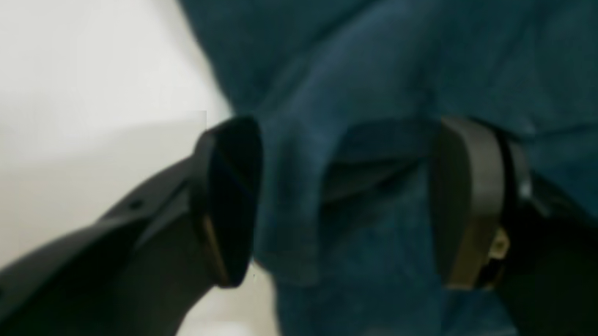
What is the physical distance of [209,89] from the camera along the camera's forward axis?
15.7 cm

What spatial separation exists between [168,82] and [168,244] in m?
0.102

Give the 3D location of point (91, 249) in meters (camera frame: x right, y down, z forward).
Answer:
(-0.032, 0.013, 0.067)

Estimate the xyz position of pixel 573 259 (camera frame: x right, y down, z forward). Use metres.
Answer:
(0.046, 0.015, 0.061)

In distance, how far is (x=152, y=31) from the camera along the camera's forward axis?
160mm

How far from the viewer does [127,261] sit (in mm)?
71

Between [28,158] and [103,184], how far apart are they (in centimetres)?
4.4

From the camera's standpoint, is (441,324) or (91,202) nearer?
(441,324)

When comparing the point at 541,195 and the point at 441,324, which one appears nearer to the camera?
the point at 541,195

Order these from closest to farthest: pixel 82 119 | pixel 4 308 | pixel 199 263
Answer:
pixel 4 308 → pixel 199 263 → pixel 82 119

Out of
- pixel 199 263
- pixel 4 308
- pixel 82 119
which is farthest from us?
pixel 82 119

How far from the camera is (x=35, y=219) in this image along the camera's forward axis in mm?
221

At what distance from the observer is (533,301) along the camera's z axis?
2.81 inches

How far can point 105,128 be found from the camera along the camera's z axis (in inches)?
7.24

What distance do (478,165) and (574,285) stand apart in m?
0.026

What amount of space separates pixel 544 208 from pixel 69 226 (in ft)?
0.704

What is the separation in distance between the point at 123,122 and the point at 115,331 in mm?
125

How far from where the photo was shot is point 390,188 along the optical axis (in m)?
0.109

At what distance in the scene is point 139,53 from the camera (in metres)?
0.165

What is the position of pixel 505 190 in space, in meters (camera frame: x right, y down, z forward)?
(0.038, 0.004, 0.070)

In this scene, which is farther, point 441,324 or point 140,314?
point 441,324

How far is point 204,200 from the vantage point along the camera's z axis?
0.080 m
